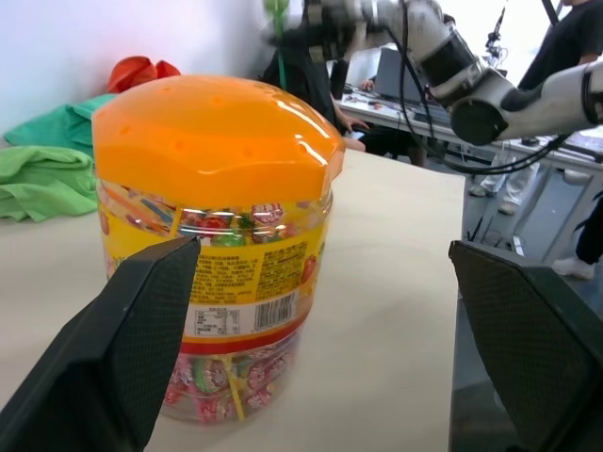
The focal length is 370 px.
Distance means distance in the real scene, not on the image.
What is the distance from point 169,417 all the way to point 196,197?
0.177m

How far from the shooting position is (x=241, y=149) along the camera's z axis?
157 millimetres

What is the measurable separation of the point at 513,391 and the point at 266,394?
205mm

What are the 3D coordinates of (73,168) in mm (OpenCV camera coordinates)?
(-287, -73, 467)

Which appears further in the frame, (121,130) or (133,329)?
(121,130)

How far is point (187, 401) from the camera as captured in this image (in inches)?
9.18

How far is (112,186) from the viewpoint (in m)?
0.166

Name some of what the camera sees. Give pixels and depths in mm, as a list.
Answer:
- jar (217, 189): 153 mm

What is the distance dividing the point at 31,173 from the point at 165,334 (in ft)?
1.620

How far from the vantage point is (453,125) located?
0.429 meters

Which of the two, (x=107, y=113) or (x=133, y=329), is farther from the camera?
(x=107, y=113)

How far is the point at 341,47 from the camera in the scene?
1.272 feet

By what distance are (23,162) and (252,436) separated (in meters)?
0.410

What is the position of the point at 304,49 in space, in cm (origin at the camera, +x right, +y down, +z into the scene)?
(0.5, -18.7, 39.1)

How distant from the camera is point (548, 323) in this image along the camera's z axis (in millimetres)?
65

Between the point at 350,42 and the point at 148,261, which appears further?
the point at 350,42

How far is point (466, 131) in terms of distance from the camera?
16.61 inches

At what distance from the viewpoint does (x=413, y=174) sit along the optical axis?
798 mm
